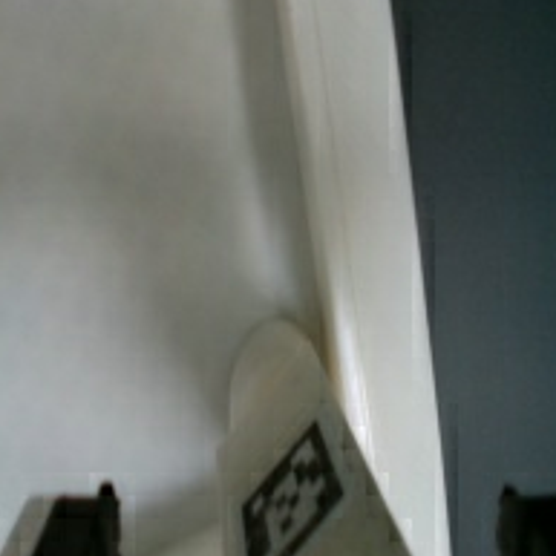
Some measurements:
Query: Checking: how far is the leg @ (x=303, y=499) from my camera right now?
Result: 0.091 m
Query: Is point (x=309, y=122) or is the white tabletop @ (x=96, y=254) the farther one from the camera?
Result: the white tabletop @ (x=96, y=254)
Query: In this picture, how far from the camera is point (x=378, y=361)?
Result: 0.134 m
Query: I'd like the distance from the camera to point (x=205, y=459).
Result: 0.158 m
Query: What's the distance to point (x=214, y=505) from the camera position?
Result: 0.160 m
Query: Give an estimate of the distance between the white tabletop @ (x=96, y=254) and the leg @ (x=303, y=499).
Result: 0.091 m
